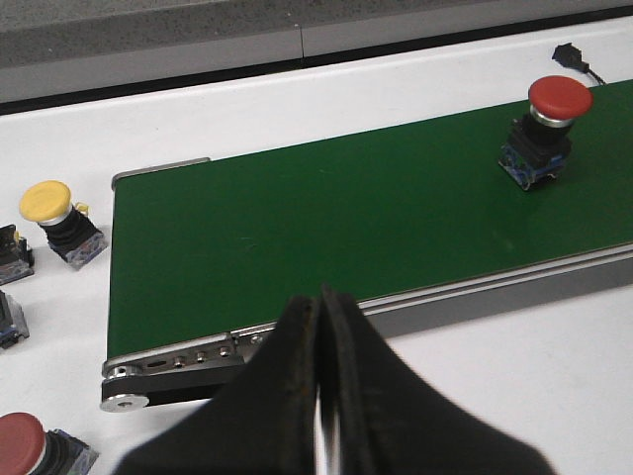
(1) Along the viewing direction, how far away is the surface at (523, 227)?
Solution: 33.8 centimetres
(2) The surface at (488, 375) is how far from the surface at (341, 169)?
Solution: 18.5 centimetres
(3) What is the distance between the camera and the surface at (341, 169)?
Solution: 37.9 centimetres
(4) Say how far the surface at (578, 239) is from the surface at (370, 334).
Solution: 29.2 centimetres
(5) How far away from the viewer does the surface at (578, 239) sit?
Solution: 33.0 centimetres
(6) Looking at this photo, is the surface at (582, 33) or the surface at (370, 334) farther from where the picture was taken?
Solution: the surface at (582, 33)
